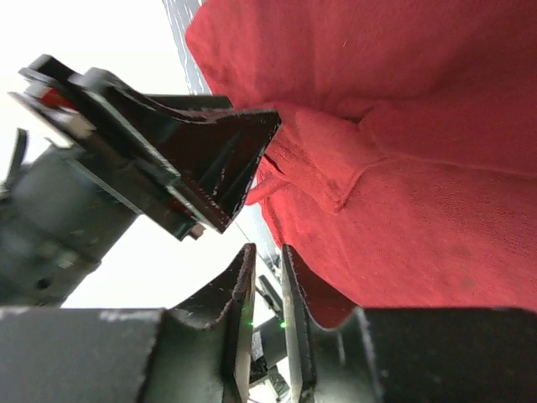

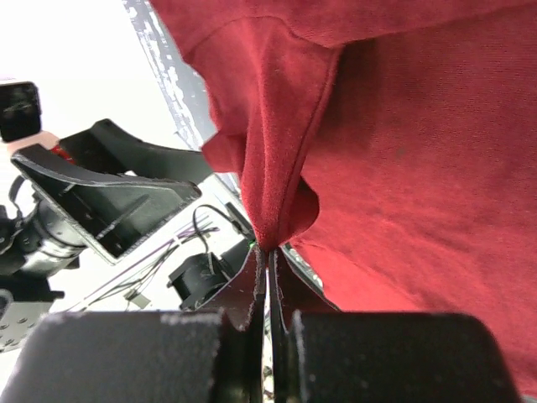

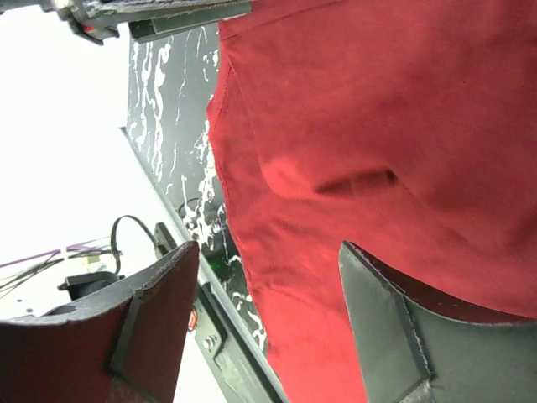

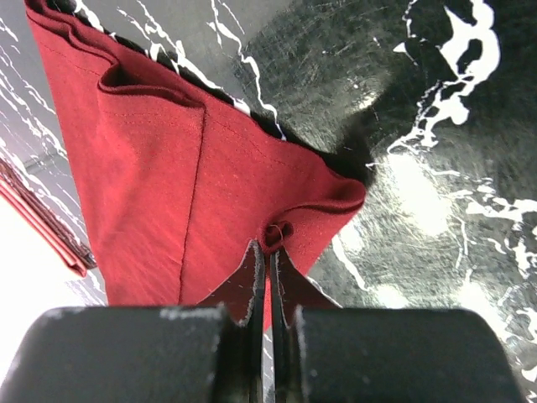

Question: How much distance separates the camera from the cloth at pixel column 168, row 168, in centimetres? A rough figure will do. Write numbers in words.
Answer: Twenty-three centimetres.

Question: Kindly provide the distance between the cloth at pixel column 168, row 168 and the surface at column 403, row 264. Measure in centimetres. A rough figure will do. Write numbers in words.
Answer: Sixteen centimetres.

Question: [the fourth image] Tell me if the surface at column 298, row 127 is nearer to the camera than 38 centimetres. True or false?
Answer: True.

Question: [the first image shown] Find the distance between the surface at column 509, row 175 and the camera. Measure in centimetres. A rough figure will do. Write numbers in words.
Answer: Eleven centimetres.

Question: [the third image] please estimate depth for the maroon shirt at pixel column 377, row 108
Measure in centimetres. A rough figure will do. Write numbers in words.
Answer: Sixteen centimetres.

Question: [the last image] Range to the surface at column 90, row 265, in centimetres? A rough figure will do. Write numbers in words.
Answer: Fifty-two centimetres.

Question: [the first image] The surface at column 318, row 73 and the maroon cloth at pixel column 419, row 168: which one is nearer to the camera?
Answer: The maroon cloth at pixel column 419, row 168.

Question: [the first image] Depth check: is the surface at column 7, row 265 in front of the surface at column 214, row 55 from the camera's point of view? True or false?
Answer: True.

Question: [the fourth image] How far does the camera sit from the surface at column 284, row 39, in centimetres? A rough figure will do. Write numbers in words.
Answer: Fourteen centimetres.

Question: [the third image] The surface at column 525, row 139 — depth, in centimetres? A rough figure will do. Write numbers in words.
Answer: Thirteen centimetres.

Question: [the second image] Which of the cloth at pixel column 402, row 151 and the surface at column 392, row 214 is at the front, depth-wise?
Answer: The cloth at pixel column 402, row 151.

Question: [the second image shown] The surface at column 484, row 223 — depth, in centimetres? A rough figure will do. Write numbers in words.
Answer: Fourteen centimetres.

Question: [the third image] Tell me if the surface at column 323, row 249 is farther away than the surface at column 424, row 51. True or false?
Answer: True.

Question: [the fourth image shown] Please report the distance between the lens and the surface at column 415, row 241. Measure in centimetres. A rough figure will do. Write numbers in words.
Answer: Seventeen centimetres.

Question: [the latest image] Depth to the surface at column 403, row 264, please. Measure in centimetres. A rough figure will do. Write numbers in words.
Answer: Eighteen centimetres.

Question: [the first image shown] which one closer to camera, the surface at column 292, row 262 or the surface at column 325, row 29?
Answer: The surface at column 292, row 262.

